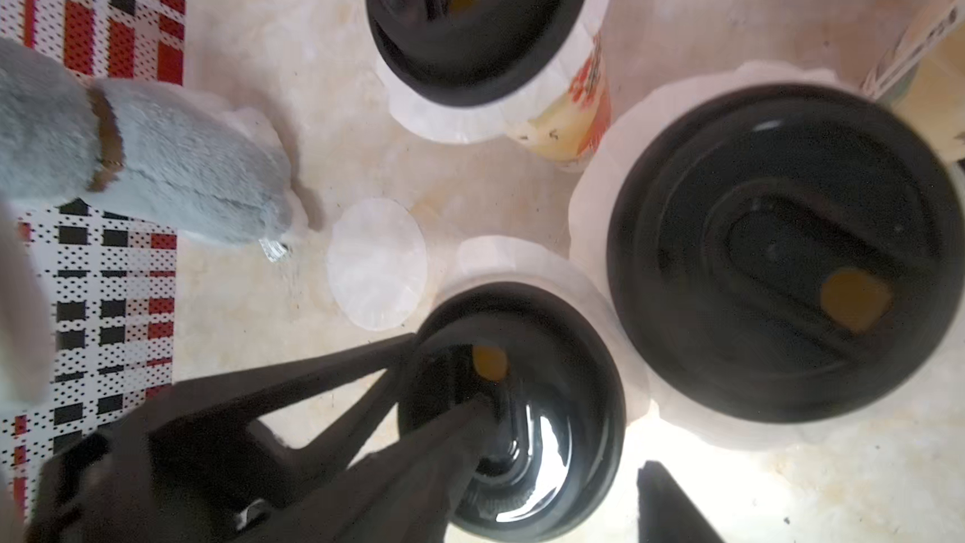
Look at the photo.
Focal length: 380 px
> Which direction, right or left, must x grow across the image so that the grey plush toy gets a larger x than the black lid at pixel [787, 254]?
left
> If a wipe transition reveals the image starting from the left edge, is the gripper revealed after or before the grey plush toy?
after
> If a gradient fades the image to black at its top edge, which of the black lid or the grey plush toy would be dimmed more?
the grey plush toy
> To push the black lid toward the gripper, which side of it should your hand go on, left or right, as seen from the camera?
right
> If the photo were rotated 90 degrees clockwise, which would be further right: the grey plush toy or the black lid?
the grey plush toy
